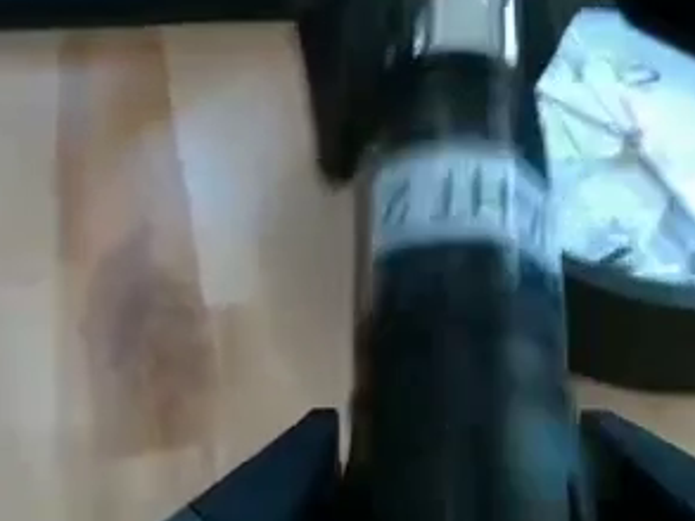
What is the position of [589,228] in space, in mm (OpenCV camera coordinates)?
(81, -11, 254)

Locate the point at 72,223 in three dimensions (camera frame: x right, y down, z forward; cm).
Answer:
(-9.8, -1.3, 28.5)

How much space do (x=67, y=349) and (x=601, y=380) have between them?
17.0 centimetres

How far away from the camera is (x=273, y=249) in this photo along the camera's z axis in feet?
0.928

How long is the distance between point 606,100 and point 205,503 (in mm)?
280

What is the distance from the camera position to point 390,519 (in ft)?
0.257

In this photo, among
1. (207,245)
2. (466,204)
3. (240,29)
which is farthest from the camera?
(240,29)

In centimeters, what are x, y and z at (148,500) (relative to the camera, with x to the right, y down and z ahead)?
(-5.4, 6.6, 21.0)

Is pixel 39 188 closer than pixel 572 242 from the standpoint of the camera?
No

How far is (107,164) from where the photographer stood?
12.20 inches

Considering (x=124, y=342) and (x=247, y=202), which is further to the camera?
(x=247, y=202)

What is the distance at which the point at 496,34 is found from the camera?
115 mm

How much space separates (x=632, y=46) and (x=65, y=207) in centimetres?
24.9

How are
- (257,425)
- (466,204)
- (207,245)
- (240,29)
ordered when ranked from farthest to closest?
(240,29)
(207,245)
(257,425)
(466,204)

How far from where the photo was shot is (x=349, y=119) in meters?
0.123

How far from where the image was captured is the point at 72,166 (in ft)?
1.008

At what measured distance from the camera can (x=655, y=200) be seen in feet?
0.879

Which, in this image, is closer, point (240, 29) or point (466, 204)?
point (466, 204)

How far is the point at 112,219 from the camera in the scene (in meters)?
0.288

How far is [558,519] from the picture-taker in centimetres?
7.7

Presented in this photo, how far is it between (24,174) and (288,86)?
119 mm

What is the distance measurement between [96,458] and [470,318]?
16.4cm

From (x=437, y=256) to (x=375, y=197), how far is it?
0.017 m
